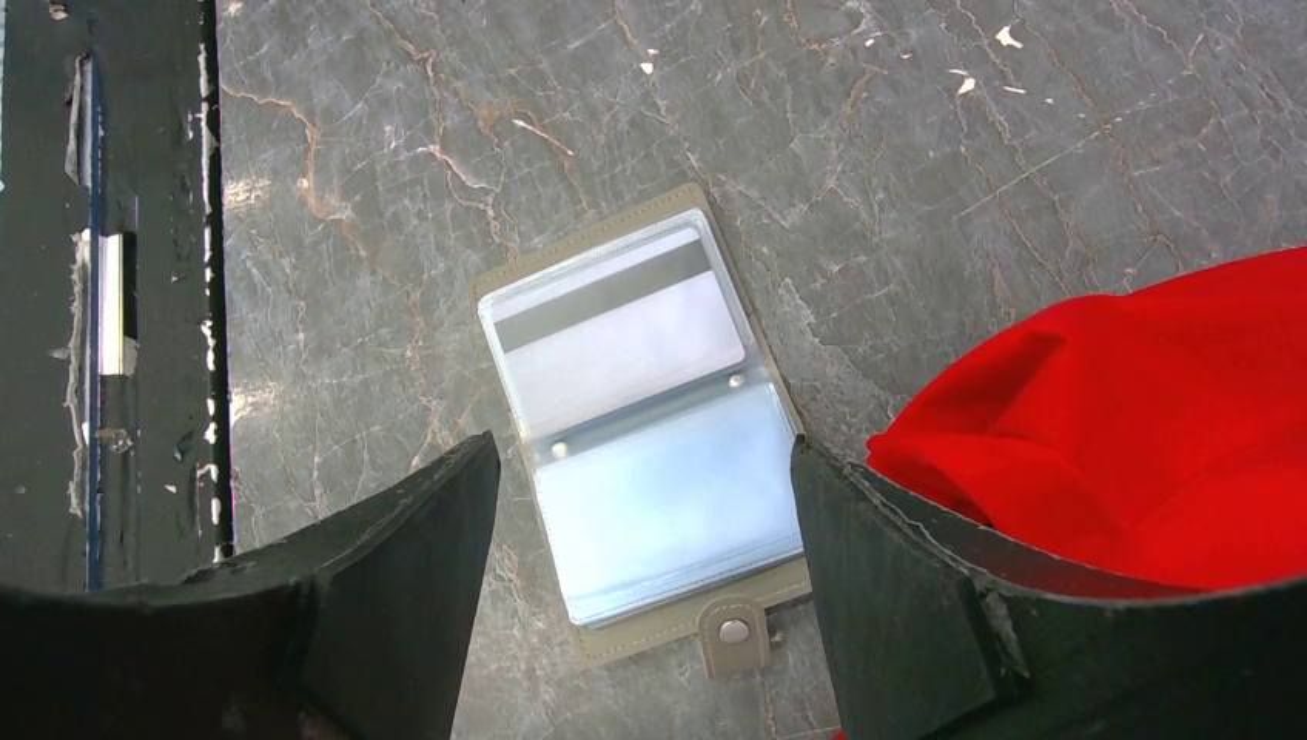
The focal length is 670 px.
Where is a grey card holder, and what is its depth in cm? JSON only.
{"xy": [655, 423], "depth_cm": 24.5}
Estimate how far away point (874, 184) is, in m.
0.257
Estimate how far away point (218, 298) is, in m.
0.302
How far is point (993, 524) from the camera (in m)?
0.184
